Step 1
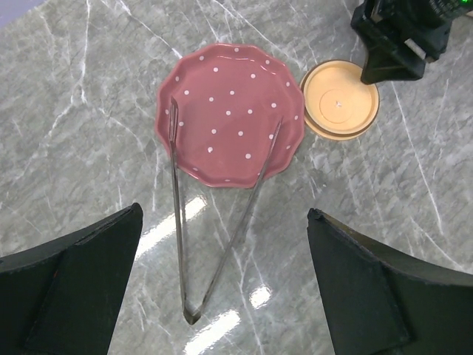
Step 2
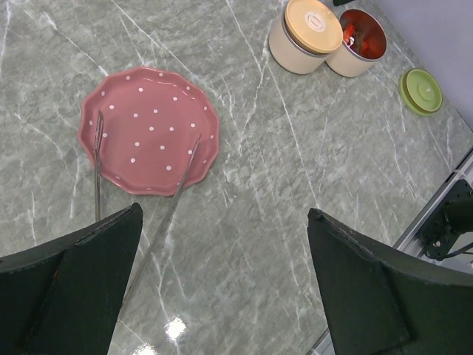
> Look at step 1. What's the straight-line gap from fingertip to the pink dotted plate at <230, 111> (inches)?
10.4 inches
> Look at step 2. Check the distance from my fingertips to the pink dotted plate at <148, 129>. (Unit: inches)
12.4 inches
